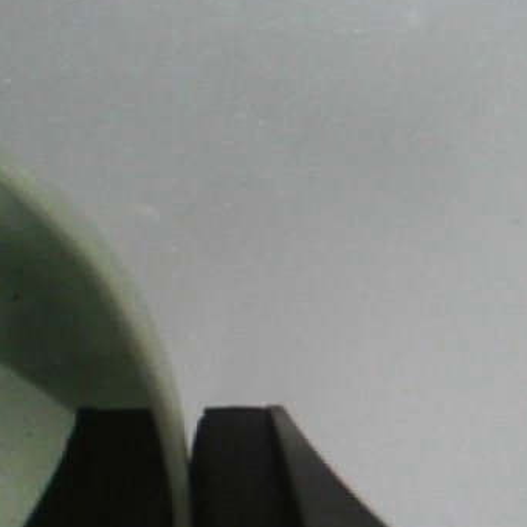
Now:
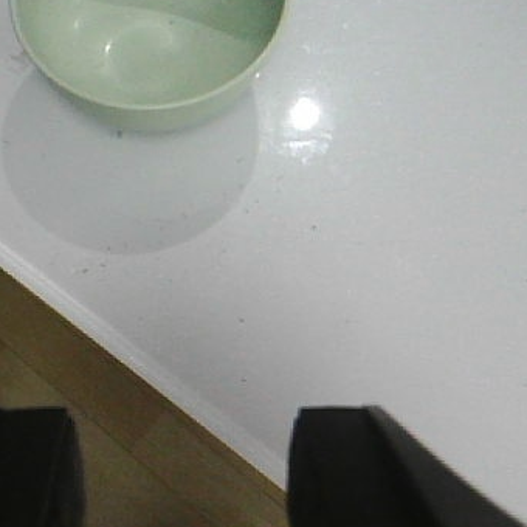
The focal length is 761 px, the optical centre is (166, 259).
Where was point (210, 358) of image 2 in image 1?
out of view
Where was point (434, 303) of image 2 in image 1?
out of view
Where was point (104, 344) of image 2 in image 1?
out of view
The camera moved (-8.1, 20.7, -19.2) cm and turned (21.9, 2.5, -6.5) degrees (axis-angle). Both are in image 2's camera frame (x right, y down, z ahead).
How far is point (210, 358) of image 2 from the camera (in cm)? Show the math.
Same point in image 1: out of view, so can't triangulate
Estimated depth ~ 36.3 cm
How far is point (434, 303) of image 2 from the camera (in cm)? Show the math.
Same point in image 1: out of view, so can't triangulate
Estimated depth ~ 37.0 cm
